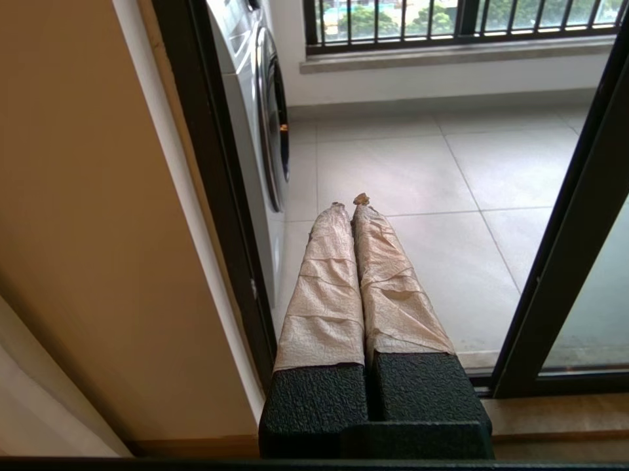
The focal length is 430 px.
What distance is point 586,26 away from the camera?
2315mm

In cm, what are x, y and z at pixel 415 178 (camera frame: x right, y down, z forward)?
(43.9, -25.0, 186.9)

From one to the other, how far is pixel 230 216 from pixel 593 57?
2.412m

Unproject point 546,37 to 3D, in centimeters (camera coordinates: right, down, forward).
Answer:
(126.6, -108.4, 232.8)

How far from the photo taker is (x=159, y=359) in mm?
760

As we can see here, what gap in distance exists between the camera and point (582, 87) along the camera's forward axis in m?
2.336

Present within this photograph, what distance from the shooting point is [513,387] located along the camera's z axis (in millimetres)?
994

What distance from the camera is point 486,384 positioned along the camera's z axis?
1.044 m

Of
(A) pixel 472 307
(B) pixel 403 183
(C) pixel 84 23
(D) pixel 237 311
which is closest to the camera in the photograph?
(C) pixel 84 23

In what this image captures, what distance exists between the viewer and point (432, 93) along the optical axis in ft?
7.796

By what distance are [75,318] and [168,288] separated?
7.76 inches

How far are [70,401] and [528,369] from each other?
0.927 meters

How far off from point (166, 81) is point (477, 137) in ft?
6.195

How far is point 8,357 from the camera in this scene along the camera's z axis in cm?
63.2

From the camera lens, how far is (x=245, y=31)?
0.942m

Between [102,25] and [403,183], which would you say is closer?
[102,25]

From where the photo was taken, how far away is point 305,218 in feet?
5.520

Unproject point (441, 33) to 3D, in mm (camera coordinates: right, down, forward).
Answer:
(703, -1122, 2370)

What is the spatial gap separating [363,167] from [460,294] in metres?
0.838

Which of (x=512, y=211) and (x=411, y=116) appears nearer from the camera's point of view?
(x=512, y=211)

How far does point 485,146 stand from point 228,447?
1728 millimetres

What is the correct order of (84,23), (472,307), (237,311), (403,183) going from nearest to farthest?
(84,23) < (237,311) < (472,307) < (403,183)
